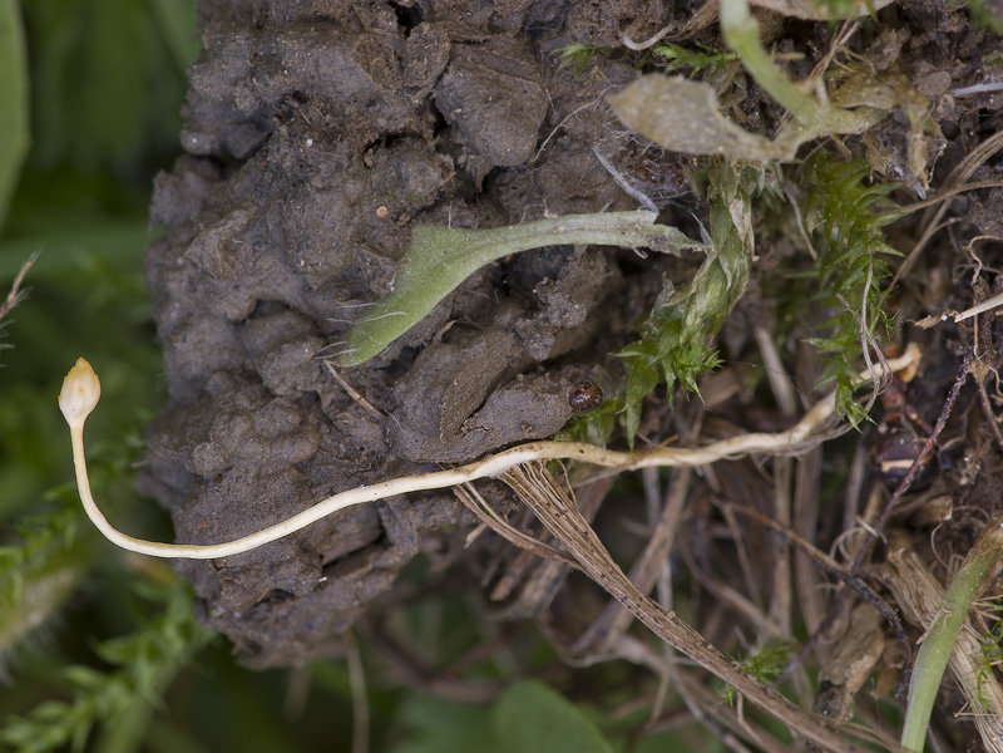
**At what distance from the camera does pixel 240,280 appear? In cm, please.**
~8.0 cm

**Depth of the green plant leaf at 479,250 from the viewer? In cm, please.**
~7.6 cm

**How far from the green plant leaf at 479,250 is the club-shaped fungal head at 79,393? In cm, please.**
~2.7 cm

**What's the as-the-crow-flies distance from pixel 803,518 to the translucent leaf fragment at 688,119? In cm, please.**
~3.7 cm

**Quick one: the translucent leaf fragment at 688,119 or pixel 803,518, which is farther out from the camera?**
pixel 803,518

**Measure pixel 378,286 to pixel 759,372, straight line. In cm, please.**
~3.1 cm

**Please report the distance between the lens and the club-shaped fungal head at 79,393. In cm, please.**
~7.6 cm

